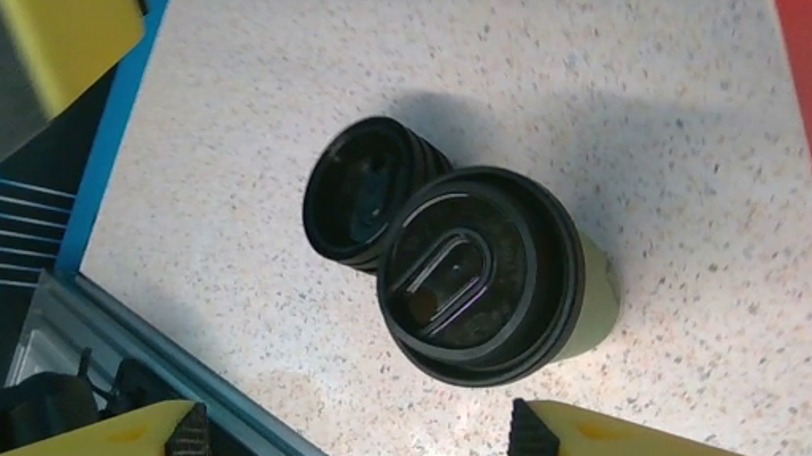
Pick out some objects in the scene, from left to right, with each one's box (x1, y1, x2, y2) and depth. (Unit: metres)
1. black plastic cup: [302, 116, 453, 273]; 0.388 m
2. black plastic cup: [378, 167, 618, 386]; 0.231 m

